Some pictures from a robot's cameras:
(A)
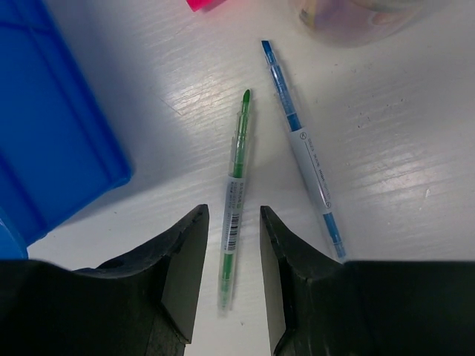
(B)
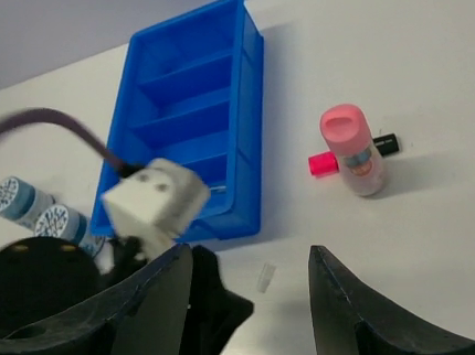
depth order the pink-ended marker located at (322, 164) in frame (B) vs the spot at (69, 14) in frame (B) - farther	the spot at (69, 14) in frame (B)
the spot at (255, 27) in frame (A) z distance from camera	0.139 m
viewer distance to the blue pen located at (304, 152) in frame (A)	0.153 m
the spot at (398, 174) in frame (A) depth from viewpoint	0.153 m
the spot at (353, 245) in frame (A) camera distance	0.169 m
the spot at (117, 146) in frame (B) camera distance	0.601 m
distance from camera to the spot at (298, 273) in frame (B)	0.477 m
